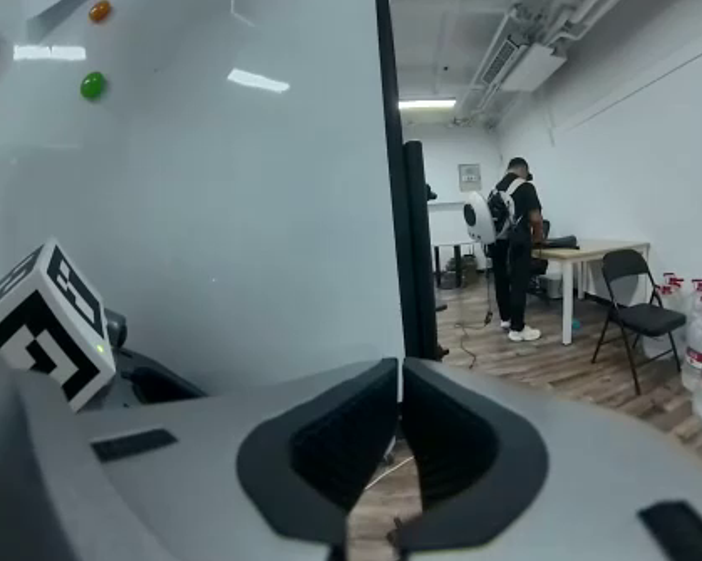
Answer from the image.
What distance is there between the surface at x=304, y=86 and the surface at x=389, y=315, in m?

It's about 0.275m.

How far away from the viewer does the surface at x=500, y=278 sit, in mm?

Estimated at 2239mm.

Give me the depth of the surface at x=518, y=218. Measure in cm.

180.5cm or so.

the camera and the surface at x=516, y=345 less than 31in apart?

No

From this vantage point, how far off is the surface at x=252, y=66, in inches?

8.3in.

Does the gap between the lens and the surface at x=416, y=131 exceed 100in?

Yes

